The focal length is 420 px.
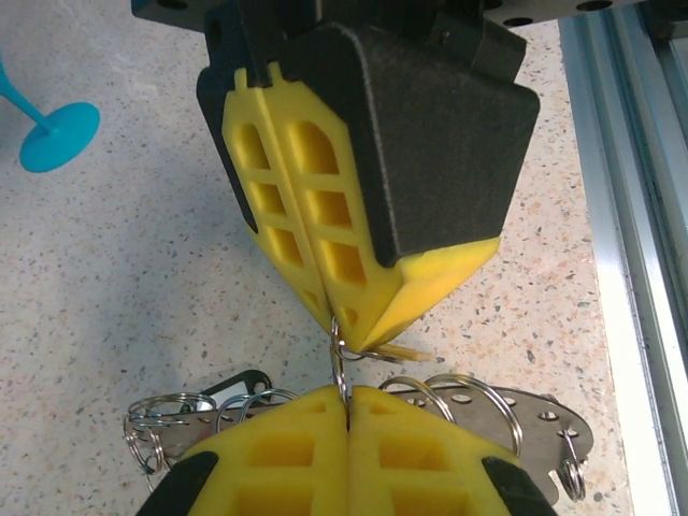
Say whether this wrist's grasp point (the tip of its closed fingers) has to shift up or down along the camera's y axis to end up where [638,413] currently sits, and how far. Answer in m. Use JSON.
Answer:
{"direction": "down", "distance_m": 0.026}

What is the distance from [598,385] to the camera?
0.544ft

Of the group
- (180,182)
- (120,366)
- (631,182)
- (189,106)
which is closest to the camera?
(631,182)

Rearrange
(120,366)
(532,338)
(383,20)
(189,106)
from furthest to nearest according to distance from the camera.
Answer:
(189,106), (120,366), (532,338), (383,20)

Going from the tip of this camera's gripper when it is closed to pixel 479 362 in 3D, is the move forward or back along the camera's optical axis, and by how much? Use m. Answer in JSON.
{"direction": "forward", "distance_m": 0.088}

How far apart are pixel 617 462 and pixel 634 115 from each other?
0.577 feet

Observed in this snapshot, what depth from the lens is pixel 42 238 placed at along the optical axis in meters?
0.293

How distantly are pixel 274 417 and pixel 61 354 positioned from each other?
227 mm

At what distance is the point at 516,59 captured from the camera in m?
0.090

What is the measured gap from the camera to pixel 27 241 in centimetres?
29.6

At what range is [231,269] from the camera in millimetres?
239

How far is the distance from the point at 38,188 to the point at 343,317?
1.106 ft

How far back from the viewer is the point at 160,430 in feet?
0.429

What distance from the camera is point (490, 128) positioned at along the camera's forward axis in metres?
0.079

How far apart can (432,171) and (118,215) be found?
27.2 cm

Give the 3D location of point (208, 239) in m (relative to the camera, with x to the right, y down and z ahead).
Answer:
(-0.082, -0.011, 0.254)

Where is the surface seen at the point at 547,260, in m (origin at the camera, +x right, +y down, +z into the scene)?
(0.095, 0.002, 0.195)

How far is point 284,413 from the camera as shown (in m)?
0.077

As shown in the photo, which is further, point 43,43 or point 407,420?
point 43,43

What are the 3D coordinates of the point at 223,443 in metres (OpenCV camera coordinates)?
(-0.019, 0.030, 0.067)

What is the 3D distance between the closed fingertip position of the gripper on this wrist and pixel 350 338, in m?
0.016

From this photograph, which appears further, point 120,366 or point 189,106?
point 189,106

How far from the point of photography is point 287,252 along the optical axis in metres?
0.101

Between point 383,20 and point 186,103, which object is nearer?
point 383,20

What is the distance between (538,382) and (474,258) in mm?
113

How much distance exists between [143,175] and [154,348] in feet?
0.442

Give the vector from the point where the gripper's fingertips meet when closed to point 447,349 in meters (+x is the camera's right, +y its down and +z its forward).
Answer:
(0.045, 0.007, 0.095)
